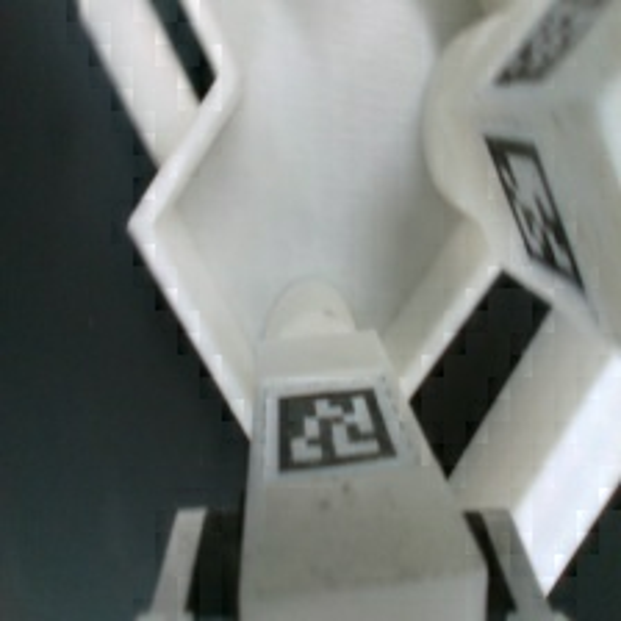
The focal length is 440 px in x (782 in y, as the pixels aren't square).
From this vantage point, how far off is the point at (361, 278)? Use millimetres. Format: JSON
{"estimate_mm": 149}
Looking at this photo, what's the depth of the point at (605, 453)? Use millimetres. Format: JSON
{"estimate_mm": 132}
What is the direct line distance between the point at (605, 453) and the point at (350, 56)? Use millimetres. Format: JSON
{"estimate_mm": 104}
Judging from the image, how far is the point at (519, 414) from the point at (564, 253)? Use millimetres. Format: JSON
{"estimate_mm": 64}
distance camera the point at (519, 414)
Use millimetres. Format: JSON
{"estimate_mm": 141}
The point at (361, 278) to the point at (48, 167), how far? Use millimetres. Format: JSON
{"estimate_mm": 103}
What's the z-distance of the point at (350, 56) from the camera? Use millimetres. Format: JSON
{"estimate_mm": 140}
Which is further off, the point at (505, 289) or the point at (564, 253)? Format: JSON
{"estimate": "point at (505, 289)"}
